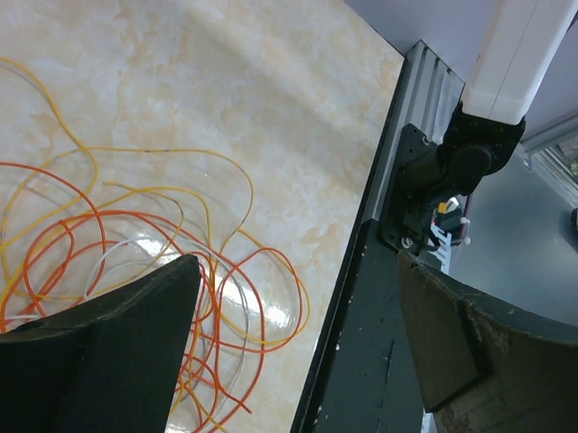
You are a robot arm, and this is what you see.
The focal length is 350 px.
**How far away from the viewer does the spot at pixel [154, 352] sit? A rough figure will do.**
4 in

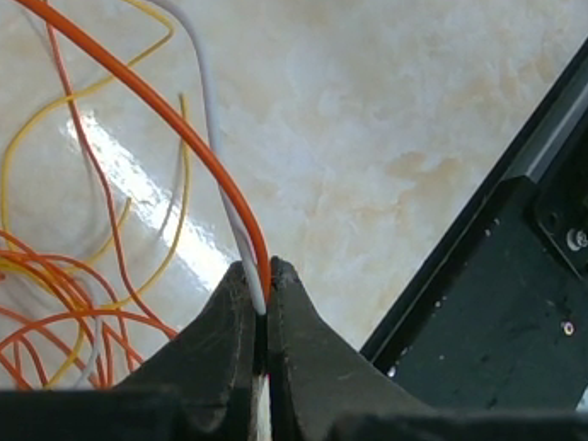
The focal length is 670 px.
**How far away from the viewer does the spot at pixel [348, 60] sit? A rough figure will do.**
14 in

